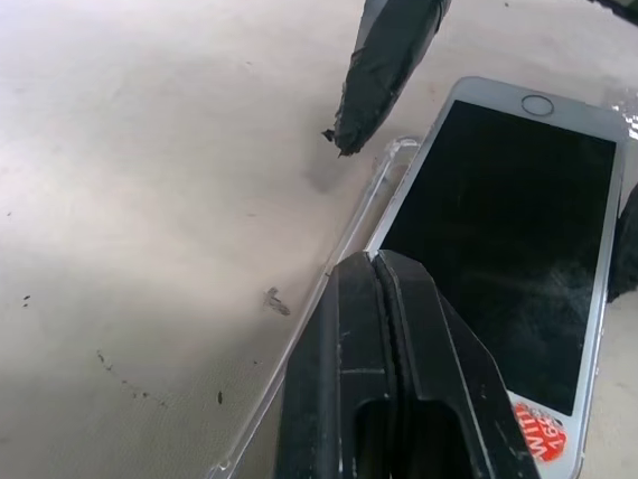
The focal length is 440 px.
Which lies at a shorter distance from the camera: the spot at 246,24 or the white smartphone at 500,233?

The white smartphone at 500,233.

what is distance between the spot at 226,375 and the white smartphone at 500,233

About 2.7 inches.

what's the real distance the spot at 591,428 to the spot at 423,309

About 1.8 inches.

